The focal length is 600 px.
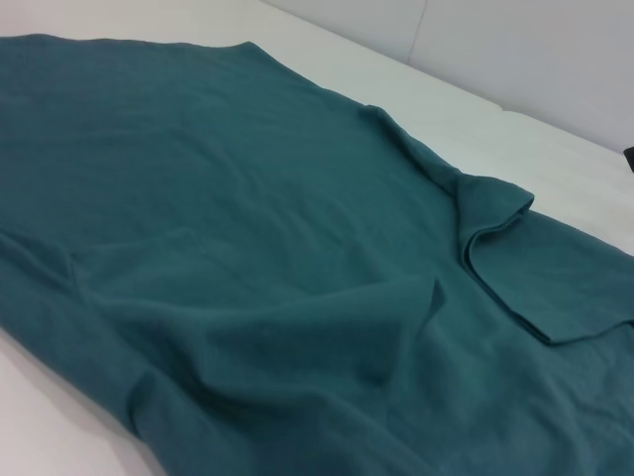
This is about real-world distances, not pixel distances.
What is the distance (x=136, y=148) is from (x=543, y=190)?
39.3 cm

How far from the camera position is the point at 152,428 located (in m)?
0.231

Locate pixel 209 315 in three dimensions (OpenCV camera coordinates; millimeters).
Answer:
(-48, 35, 285)

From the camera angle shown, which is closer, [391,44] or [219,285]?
[219,285]

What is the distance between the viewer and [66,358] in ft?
0.843

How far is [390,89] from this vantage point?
828 mm

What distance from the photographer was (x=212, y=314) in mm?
289

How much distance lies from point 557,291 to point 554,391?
0.116 m

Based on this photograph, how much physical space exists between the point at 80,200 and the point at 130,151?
0.288 feet

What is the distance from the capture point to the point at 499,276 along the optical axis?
413mm

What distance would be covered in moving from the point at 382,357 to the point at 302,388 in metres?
0.050

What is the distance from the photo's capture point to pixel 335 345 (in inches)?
11.23

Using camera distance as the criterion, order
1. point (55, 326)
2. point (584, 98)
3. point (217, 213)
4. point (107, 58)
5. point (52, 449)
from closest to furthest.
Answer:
point (52, 449)
point (55, 326)
point (217, 213)
point (107, 58)
point (584, 98)

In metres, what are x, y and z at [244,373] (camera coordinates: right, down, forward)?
(-0.029, 0.057, 0.263)

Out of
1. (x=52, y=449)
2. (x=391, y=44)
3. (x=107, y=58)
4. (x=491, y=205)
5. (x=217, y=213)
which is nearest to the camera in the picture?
(x=52, y=449)

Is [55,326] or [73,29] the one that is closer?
[55,326]

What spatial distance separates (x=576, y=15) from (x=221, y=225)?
2.160 ft

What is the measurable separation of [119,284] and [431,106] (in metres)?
0.591

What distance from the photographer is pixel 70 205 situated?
0.367 m

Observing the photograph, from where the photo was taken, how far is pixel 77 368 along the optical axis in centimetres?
25.2

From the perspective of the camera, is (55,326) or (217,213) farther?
(217,213)

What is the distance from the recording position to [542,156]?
0.715 metres

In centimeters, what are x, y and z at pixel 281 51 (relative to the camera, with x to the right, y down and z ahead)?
(-4.1, -27.2, 86.3)
